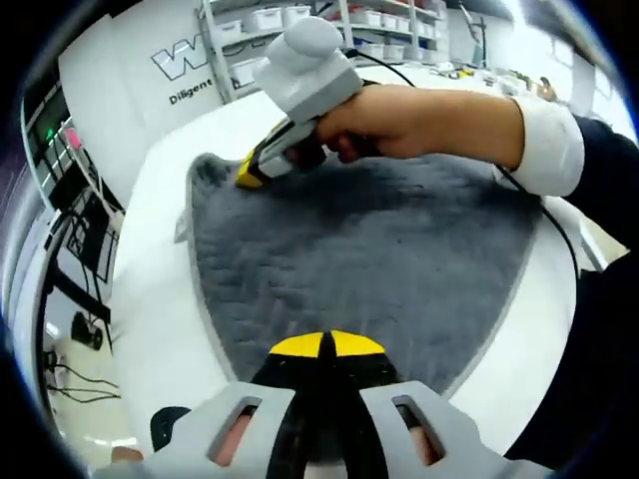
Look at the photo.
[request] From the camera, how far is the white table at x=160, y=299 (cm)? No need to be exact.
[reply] About 15 centimetres.
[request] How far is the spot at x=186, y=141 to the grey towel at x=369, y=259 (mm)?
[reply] About 632 millimetres apart.
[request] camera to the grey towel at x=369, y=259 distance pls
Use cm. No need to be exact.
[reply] It's 15 centimetres away.
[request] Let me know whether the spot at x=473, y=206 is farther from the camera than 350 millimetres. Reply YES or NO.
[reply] NO
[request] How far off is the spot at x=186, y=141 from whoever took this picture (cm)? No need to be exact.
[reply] Somewhere near 48 centimetres.
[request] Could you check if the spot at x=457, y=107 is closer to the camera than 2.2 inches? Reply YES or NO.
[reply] NO
